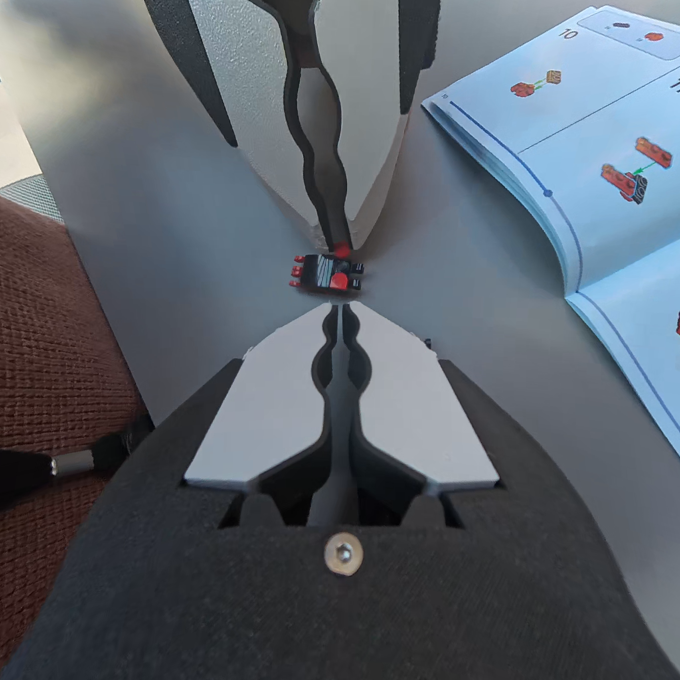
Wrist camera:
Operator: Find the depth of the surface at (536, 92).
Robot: 14.7 cm.
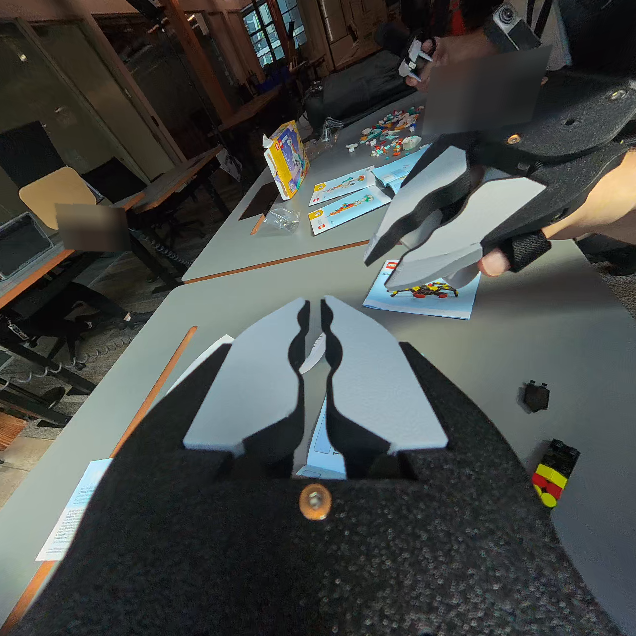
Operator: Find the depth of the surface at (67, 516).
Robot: 32.4 cm.
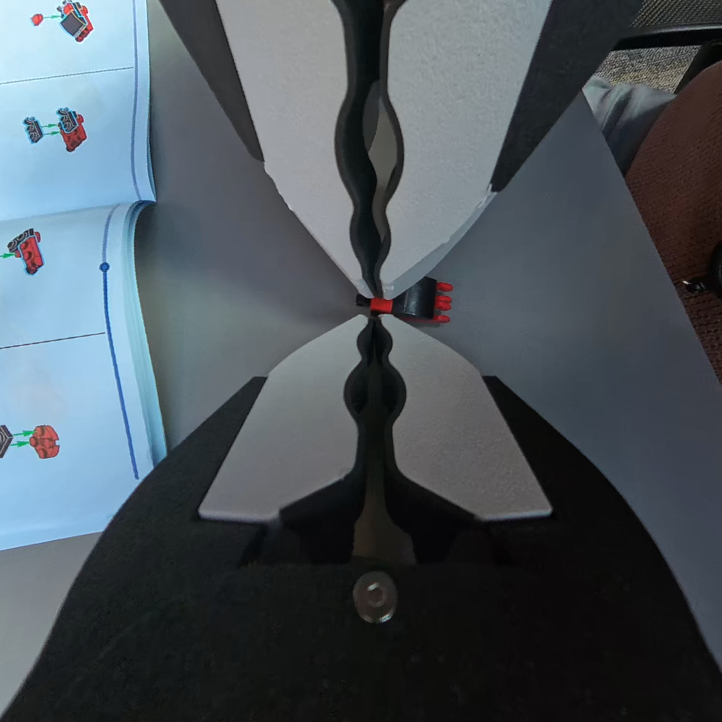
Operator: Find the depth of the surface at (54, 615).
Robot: 13.6 cm.
